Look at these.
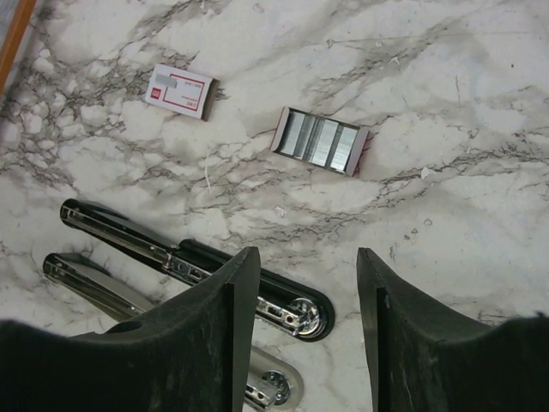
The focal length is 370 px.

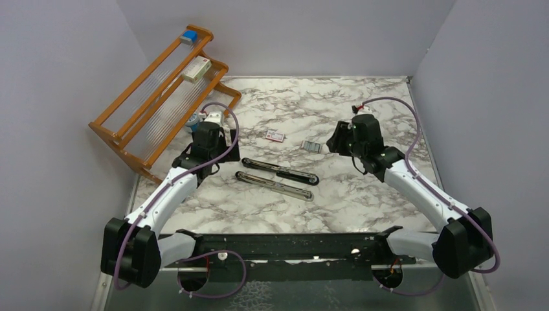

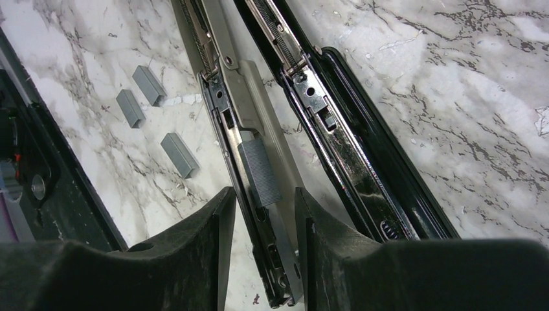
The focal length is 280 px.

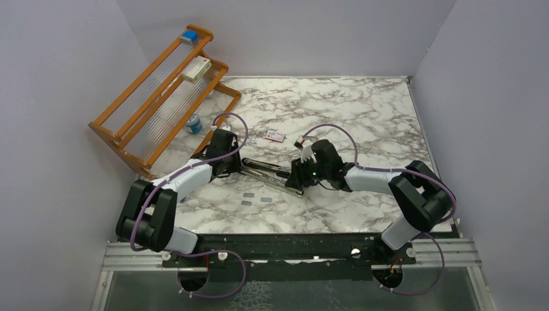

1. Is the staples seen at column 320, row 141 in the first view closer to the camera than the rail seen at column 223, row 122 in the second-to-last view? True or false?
False
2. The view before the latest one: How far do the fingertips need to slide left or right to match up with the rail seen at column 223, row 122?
2.5 centimeters to the left
